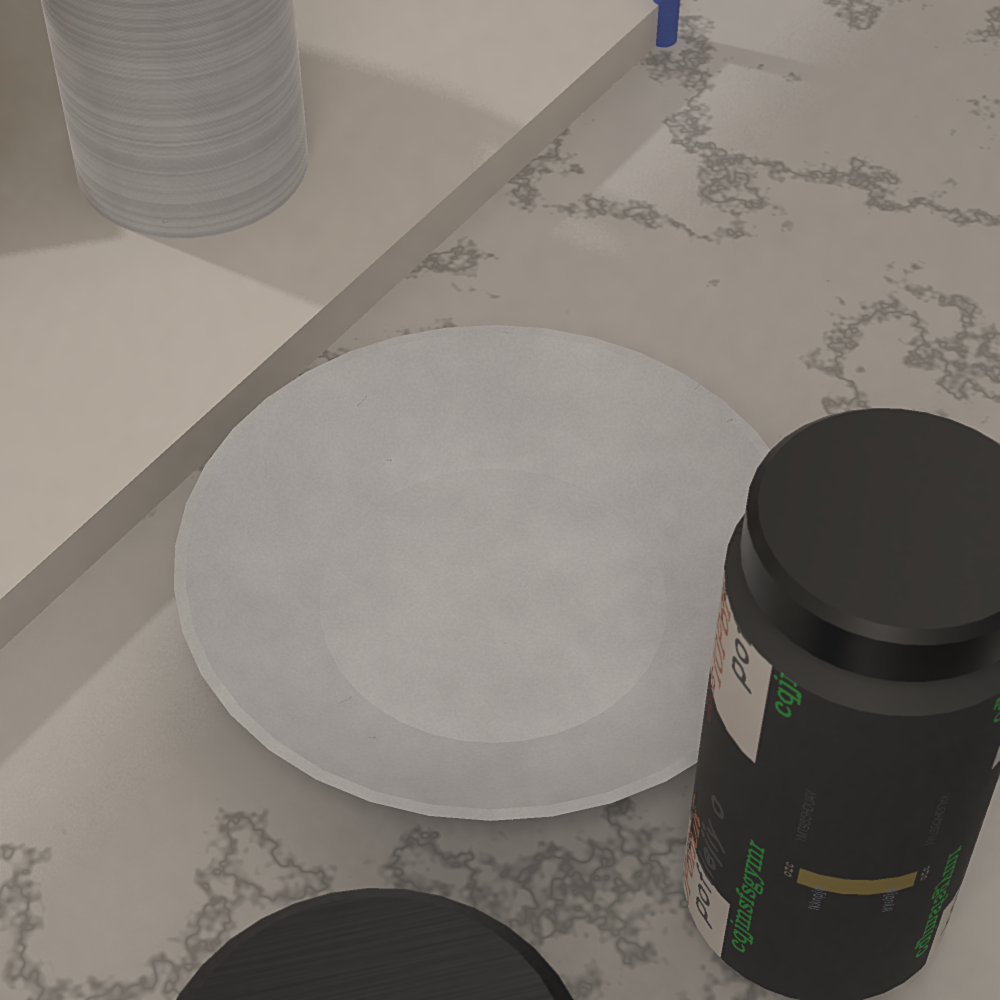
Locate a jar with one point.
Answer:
(850,705)

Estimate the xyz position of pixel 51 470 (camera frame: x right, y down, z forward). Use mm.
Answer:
(-120, -8, 531)

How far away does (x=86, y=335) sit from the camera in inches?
22.26

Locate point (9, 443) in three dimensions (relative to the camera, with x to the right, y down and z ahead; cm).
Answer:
(-13.3, -1.5, 53.8)

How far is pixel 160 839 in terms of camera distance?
1.561 feet

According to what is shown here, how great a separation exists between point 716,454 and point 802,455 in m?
0.160

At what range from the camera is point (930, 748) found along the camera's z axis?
366 mm

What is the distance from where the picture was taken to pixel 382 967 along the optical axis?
0.333 metres

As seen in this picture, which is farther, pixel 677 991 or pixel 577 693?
pixel 577 693

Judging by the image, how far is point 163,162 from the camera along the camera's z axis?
0.571 metres

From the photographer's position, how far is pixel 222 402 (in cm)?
55.0

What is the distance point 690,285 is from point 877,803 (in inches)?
10.08

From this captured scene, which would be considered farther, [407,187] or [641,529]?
[407,187]

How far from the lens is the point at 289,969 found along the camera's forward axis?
1.091 ft

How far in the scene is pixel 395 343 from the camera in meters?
0.551

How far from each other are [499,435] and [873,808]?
7.89 inches

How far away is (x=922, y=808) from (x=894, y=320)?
242 mm

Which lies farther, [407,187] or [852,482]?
[407,187]
